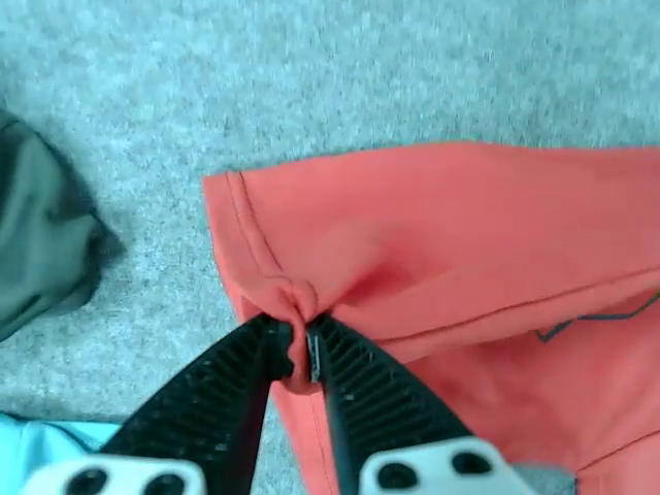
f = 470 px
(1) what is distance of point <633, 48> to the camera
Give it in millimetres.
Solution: about 225 millimetres
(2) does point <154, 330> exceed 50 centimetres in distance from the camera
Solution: nope
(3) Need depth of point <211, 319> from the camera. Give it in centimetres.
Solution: about 22.8 centimetres
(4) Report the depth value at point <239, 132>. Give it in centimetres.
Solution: about 23.0 centimetres
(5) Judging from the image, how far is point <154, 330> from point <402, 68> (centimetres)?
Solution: about 17.5 centimetres
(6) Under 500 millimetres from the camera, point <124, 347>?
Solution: yep
